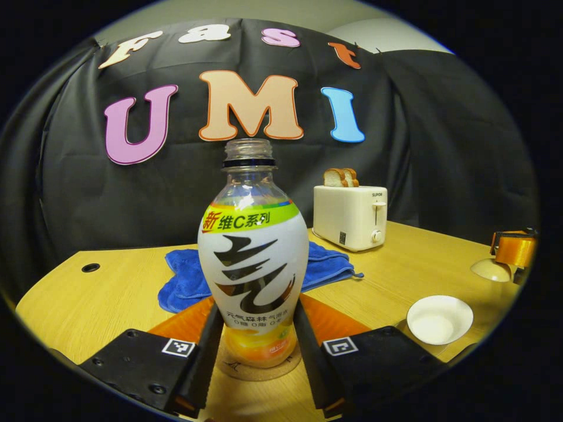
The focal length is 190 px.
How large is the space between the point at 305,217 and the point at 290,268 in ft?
2.278

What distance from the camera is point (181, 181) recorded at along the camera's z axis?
59.1 cm

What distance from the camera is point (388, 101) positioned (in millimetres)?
863

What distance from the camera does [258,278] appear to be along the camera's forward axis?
8.7 cm

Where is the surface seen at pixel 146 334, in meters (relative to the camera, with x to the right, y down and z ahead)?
(-0.065, 0.071, 0.055)

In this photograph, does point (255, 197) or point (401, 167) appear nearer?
point (255, 197)

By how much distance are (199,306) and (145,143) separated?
0.705 metres

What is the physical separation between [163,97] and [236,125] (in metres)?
0.340

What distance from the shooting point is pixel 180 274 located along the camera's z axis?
285 millimetres

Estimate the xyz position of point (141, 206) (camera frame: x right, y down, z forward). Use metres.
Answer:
(-0.513, -0.024, 0.552)

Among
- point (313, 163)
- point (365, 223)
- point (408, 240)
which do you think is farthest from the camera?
point (313, 163)

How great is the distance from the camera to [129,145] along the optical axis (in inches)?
19.59

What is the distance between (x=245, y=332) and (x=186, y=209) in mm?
612

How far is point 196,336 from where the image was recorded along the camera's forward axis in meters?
0.074

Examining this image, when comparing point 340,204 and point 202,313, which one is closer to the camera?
point 202,313

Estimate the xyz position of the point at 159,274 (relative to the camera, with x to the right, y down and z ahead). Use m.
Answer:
(-0.252, 0.154, 0.314)

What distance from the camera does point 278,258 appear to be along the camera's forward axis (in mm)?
88

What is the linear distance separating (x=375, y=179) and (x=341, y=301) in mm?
804

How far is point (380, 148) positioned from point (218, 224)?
103.9cm

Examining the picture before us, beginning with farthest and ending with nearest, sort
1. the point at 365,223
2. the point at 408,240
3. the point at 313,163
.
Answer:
the point at 313,163
the point at 408,240
the point at 365,223

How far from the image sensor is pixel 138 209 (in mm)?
550

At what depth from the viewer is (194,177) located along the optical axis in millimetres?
605

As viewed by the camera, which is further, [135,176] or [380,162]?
[380,162]
